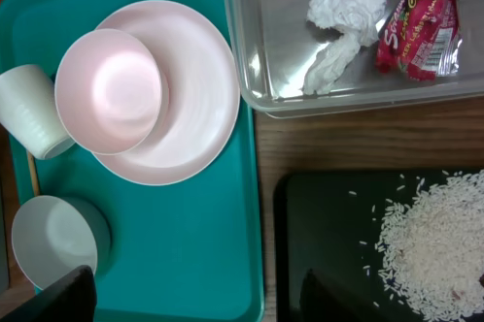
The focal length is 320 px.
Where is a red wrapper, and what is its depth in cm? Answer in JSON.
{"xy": [420, 38], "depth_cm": 23.7}
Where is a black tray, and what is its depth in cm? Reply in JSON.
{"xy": [323, 216], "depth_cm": 31.0}
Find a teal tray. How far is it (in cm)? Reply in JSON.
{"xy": [181, 284], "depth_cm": 36.8}
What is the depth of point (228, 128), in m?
0.31
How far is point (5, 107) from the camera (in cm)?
31.7
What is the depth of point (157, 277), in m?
0.38
